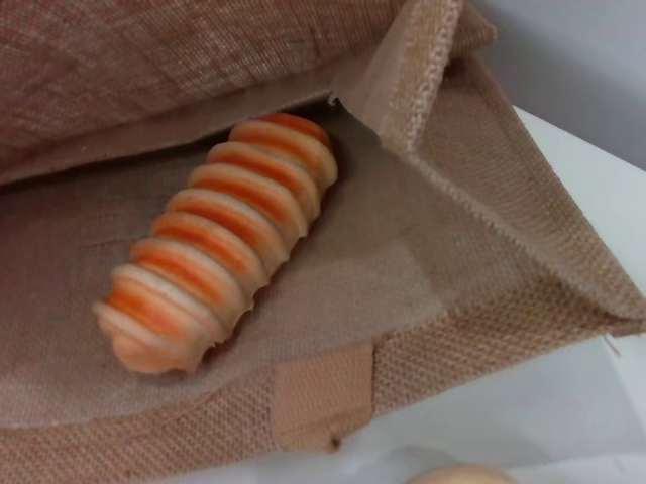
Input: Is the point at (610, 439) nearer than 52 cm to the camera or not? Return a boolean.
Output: True
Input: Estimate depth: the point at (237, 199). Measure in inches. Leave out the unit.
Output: 10.6
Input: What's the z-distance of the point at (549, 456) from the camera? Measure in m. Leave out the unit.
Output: 0.225
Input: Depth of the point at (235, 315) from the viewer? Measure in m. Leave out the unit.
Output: 0.255
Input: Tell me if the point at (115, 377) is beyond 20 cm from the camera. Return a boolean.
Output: True
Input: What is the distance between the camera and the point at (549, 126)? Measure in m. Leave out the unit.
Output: 0.335
